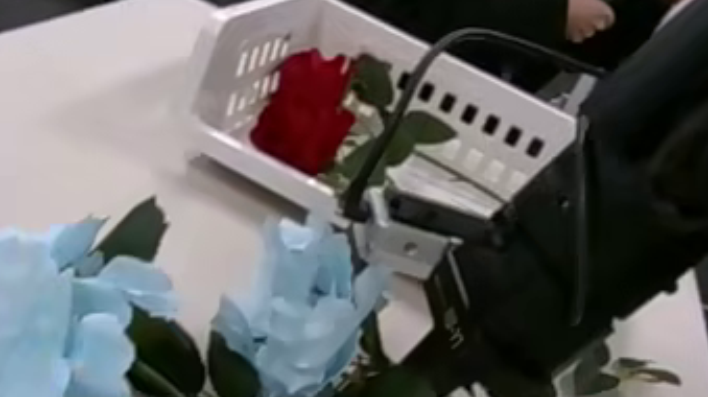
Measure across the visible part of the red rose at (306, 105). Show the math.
True size: about 6.9 cm
Opposite edges: (277, 92), (350, 127)
Size in the image = sqrt((350 - 277)^2 + (127 - 92)^2) = 81 px
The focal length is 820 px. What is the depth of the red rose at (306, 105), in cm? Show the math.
Depth = focal length * true size / size in the image = 820 * 6.9 / 81 = 69.9 cm
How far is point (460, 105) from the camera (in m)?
0.842
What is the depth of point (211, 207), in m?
0.648
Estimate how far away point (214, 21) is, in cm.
66.0
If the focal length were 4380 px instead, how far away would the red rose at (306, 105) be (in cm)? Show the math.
Depth = focal length * true size / size in the image = 4380 * 6.9 / 81 = 373.1 cm
